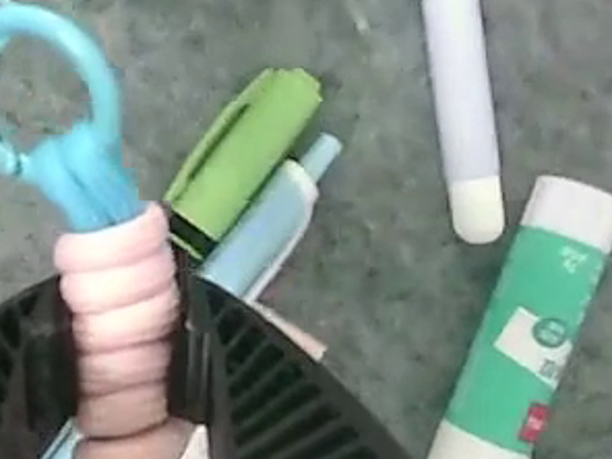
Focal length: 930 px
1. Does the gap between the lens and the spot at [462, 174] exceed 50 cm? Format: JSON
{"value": false}
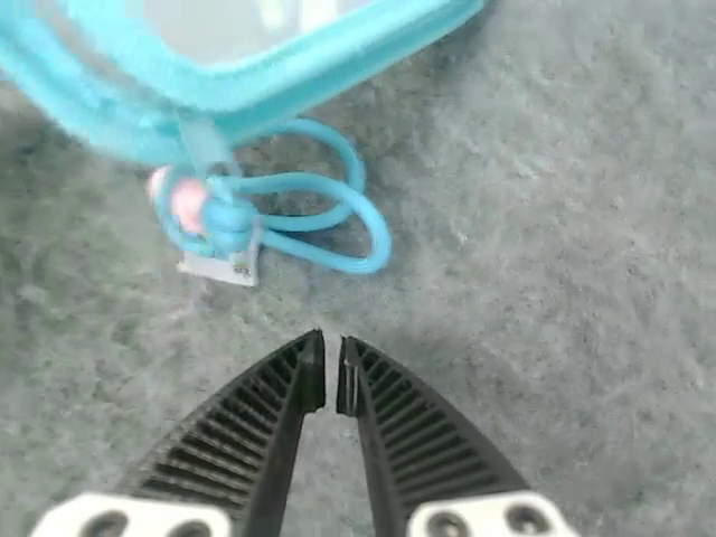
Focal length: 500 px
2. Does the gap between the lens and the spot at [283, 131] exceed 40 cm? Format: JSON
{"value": false}
